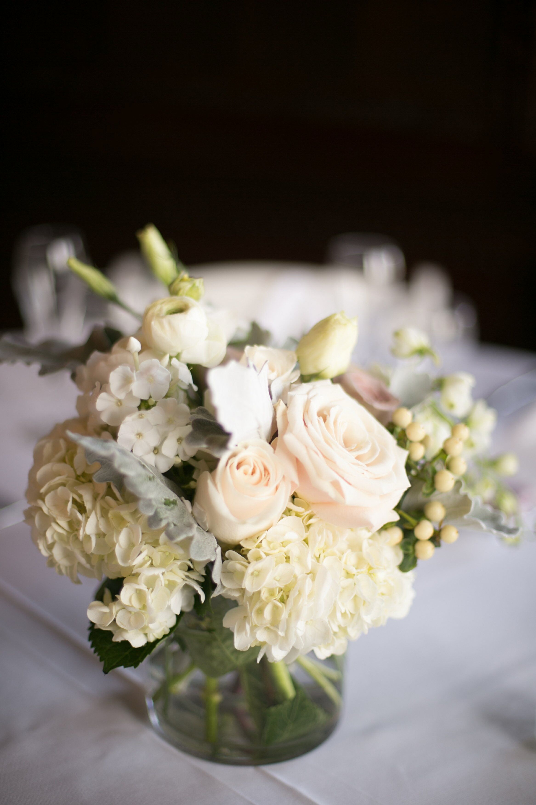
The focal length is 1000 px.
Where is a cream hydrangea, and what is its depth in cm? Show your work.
Position in the image: (311, 587)
Endpoints: (226, 596), (411, 574)
Size in pixels = √((411 − 226)² + (596 − 574)²) = 186 px
True size ≈ 10.6 cm
Depth = focal length × true size ÷ size in pixels = 1000 × 10.6 ÷ 186 = 57.0 cm
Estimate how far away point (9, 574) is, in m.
0.860
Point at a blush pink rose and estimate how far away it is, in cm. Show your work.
Position in the image: (340, 456)
Endpoints: (292, 389), (387, 521)
Size in pixels = √((387 − 292)² + (521 − 389)²) = 163 px
True size ≈ 9.0 cm
Depth = focal length × true size ÷ size in pixels = 1000 × 9.0 ÷ 163 = 55.2 cm
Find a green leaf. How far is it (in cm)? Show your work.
Position in the image: (149, 494)
Endpoints: (69, 431), (215, 557)
Size in pixels = √((215 − 69)² + (557 − 431)²) = 193 px
True size ≈ 10.3 cm
Depth = focal length × true size ÷ size in pixels = 1000 × 10.3 ÷ 193 = 53.4 cm
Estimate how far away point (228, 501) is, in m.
0.545
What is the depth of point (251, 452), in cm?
55.3
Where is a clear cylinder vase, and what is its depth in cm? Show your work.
Position in the image: (243, 705)
Endpoints: (147, 702), (340, 710)
Size in pixels = √((340 − 147)² + (710 − 702)²) = 193 px
True size ≈ 12.9 cm
Depth = focal length × true size ÷ size in pixels = 1000 × 12.9 ÷ 193 = 66.8 cm
